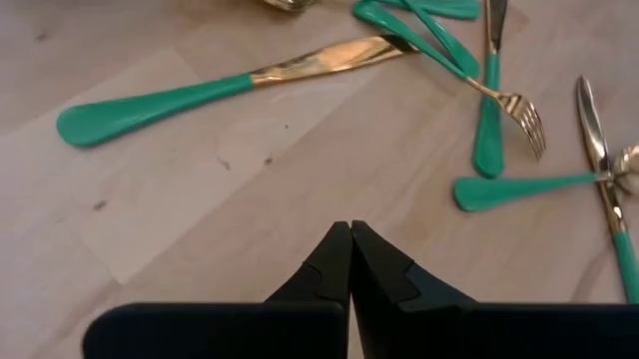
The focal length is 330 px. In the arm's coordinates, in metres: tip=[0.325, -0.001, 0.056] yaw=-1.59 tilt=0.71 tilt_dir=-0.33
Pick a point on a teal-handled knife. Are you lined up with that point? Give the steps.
Teal-handled knife: pixel (200, 95)
Going straight down, the gripper lands at: (312, 256)
Offset right in the picture ≈ -0.063 m
Offset up in the picture ≈ 0.082 m
Picture right, in the arm's axes = (cos(yaw), sin(yaw)) = (cos(-1.59), sin(-1.59)) = (-0.019, -1.000)
Picture up, in the arm's axes = (-sin(yaw), cos(yaw)) = (1.000, -0.019)
Move = offset right × picture right + offset up × picture up = -0.063 × (-0.019, -1.000) + 0.082 × (1.000, -0.019) = (0.083, 0.061) m
Goal = tip + move = (0.325, -0.001) + (0.083, 0.061) = (0.408, 0.060) m
Distance to move = √(0.083² + 0.061²) = 0.103 m
Lined up (within 0.02 m)? 0.103 ≥ 0.02, so no
